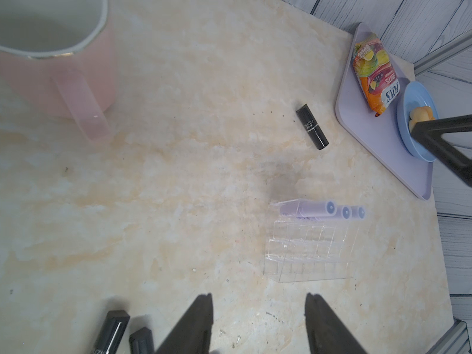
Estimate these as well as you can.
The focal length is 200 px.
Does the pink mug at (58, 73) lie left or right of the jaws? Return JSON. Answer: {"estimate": "left"}
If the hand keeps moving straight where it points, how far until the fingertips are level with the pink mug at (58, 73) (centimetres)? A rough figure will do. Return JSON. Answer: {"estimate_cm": 7}
